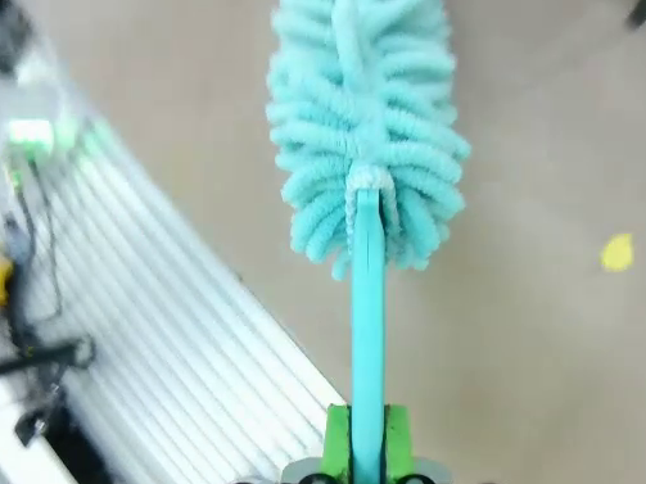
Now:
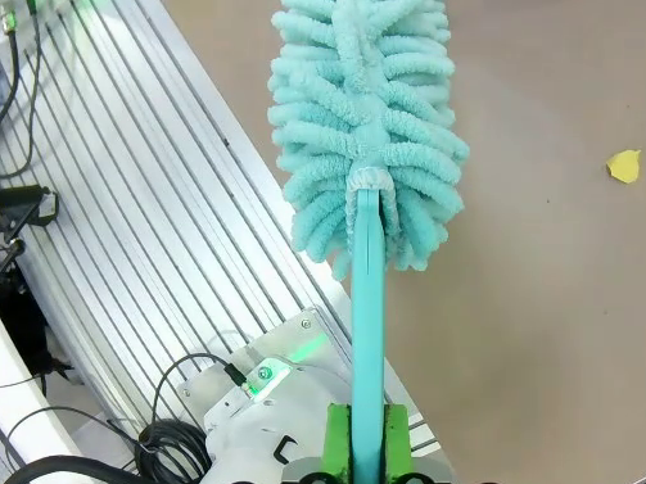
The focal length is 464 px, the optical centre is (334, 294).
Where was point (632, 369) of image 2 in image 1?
out of view
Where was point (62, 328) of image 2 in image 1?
[117, 458]
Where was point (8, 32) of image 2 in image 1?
[14, 189]
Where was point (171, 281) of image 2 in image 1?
[211, 412]
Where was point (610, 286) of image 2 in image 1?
[618, 374]
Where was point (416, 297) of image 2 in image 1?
[430, 418]
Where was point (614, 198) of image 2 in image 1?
[608, 288]
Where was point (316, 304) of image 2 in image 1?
hidden
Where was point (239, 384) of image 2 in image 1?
out of view
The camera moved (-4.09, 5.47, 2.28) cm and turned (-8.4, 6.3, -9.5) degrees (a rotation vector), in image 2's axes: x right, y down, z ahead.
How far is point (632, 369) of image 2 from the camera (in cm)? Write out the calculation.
Match in image 1: out of view, so can't triangulate
Estimated depth ≈ 33.8 cm
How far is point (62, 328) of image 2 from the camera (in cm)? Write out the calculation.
Match in image 1: (117, 458)
Lens distortion: too large to triangulate
Estimated depth ≈ 65.8 cm
